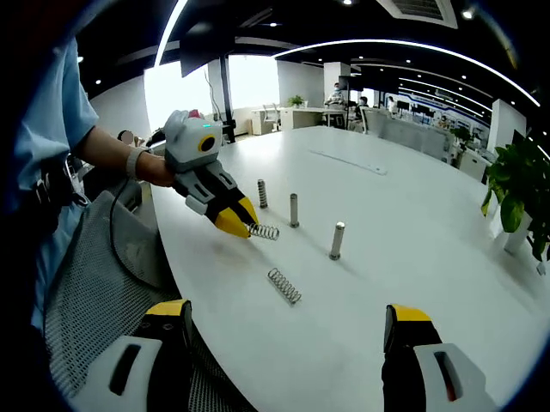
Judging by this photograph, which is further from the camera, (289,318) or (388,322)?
(289,318)

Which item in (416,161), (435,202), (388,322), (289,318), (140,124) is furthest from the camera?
(140,124)

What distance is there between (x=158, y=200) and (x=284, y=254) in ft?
1.34

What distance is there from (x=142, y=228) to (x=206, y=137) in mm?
237

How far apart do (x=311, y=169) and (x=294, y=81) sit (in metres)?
5.53

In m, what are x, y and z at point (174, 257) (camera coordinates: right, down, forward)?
(-0.183, 0.063, 0.264)

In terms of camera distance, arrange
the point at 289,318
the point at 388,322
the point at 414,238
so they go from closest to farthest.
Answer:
the point at 388,322
the point at 289,318
the point at 414,238

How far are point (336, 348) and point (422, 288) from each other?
151 millimetres

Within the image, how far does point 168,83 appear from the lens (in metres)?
2.65

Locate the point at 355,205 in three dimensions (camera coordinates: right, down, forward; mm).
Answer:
(149, -29, 358)

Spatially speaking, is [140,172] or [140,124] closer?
[140,172]

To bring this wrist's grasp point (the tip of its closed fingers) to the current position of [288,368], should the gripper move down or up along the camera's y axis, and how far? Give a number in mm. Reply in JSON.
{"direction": "down", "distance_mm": 88}

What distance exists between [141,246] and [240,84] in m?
5.00

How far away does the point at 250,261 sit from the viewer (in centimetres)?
25.8

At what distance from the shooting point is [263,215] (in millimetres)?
347

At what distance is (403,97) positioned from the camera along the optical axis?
11.986 ft

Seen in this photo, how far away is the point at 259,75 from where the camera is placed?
147.89 inches

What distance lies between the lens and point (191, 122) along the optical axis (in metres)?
0.19

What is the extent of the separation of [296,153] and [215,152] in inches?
18.33

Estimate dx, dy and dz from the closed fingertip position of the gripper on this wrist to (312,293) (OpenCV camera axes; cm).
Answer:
(3.2, 3.0, 8.6)

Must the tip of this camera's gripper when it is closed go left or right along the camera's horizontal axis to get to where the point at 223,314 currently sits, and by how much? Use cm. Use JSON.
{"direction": "left", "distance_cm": 7.7}

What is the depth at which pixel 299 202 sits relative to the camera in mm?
376

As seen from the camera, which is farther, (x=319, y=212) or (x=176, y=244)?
(x=319, y=212)

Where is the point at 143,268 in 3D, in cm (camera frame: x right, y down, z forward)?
(-22.6, 7.9, 22.5)

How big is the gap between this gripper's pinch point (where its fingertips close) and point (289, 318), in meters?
0.08

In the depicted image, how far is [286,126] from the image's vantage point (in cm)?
366.8

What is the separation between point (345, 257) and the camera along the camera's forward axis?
253 mm
